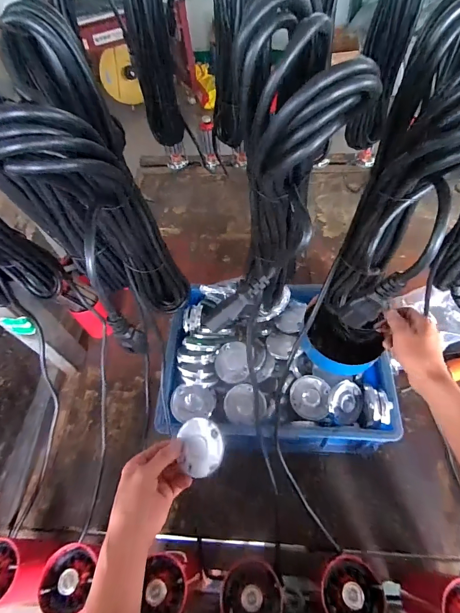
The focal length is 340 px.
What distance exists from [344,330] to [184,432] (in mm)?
317

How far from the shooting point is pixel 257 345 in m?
0.658

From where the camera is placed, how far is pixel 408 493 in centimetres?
66.5

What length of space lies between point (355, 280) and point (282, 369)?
0.348 m

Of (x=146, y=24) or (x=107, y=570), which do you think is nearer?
(x=107, y=570)

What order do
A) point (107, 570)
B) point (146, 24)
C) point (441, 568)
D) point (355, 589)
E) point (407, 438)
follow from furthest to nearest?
1. point (407, 438)
2. point (441, 568)
3. point (146, 24)
4. point (355, 589)
5. point (107, 570)

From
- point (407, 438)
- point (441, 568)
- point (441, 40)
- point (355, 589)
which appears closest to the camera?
point (441, 40)

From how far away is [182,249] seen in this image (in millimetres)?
1087

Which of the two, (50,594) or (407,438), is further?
(407,438)

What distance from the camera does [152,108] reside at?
60.0 cm

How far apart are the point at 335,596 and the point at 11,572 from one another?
0.432 m

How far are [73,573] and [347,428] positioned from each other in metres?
0.447

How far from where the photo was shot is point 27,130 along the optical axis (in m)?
0.192

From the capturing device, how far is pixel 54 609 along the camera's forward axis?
0.476m

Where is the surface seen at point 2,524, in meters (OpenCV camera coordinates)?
(-0.417, 0.398, 0.676)

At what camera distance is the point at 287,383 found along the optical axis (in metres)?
0.639

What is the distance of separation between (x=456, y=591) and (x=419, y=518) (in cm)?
17.8

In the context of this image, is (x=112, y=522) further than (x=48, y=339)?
No

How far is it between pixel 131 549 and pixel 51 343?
1.413ft

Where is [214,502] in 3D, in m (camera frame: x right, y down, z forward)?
(-0.027, 0.361, 0.667)

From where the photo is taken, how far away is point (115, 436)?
0.745m

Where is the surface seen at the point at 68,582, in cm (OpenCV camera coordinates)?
(-20.7, 35.5, 47.8)

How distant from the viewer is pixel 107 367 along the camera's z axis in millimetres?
787
